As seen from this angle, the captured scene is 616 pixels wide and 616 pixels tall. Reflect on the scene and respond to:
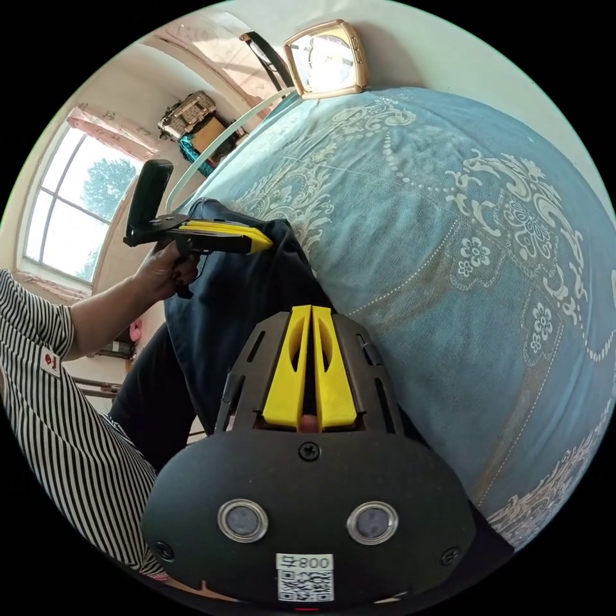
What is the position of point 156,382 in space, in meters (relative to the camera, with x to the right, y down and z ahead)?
(-0.382, 0.172, 0.334)

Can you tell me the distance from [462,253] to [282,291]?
0.255 meters

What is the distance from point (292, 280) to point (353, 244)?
0.106m

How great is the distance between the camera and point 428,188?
209mm

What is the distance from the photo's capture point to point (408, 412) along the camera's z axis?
16.8 centimetres

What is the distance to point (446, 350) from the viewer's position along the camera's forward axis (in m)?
0.166

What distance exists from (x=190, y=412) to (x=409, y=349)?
1.742ft

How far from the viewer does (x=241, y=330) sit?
28.7 cm

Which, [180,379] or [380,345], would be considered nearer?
[380,345]

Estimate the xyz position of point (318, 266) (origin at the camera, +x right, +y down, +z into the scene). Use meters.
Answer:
(0.013, -0.072, 0.271)

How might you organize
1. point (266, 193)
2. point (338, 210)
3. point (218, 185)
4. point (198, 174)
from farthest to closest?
point (198, 174)
point (218, 185)
point (266, 193)
point (338, 210)

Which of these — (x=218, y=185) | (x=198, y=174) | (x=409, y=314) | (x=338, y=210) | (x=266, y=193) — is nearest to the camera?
(x=409, y=314)

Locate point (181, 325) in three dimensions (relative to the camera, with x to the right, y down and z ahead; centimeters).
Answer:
(-30.1, 2.7, 36.2)

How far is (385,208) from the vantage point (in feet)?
0.781

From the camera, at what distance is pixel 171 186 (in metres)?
2.015

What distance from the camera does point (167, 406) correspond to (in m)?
0.328

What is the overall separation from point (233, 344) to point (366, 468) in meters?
0.289

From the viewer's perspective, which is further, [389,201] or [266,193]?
[266,193]

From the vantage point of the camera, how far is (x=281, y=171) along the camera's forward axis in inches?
15.45

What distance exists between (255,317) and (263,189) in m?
0.357

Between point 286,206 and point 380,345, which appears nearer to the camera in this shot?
point 380,345

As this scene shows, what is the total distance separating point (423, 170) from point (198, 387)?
1.892ft

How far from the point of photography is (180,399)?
0.363 metres
